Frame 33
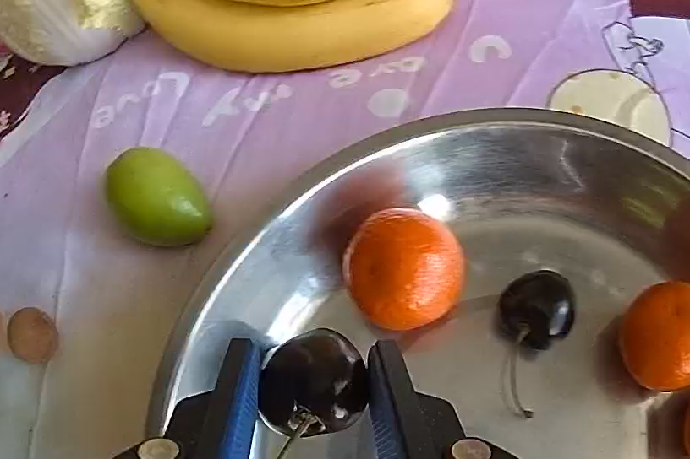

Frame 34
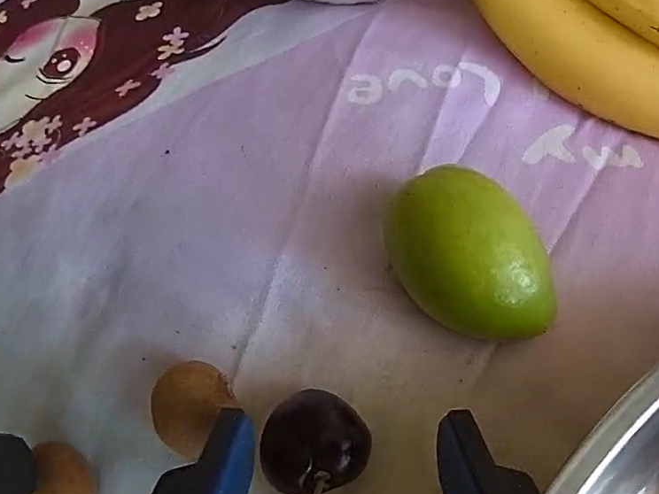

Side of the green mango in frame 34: right.
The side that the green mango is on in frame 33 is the left.
